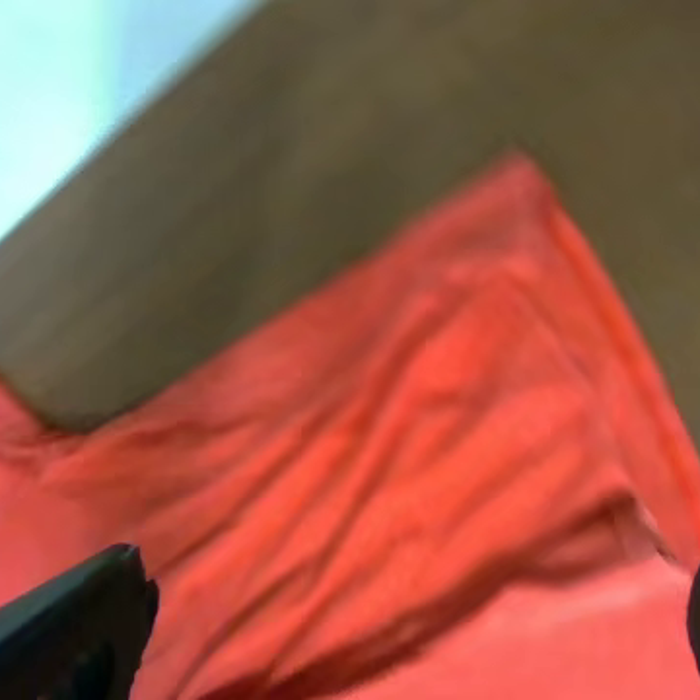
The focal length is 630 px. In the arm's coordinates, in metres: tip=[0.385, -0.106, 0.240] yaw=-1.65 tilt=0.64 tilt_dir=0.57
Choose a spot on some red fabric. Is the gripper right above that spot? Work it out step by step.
Red fabric: pixel (419, 455)
Going straight down, the gripper lands at: (623, 449)
Offset right in the image ≈ -0.114 m
Offset up in the image ≈ -0.008 m
Image right, in the arm's axes = (cos(yaw), sin(yaw)) = (cos(-1.65), sin(-1.65)) = (-0.079, -0.997)
Image up, in the arm's axes = (-sin(yaw), cos(yaw)) = (0.997, -0.079)
Move = offset right × image right + offset up × image up = -0.114 × (-0.079, -0.997) + (-0.008) × (0.997, -0.079) = (0.001, 0.114) m
Target = tip + move = (0.385, -0.106) + (0.001, 0.114) = (0.386, 0.008) m
Length of the move = √(0.001² + 0.114²) = 0.114 m
Lined up (within 0.02 m)? 0.114 ≥ 0.02, so no
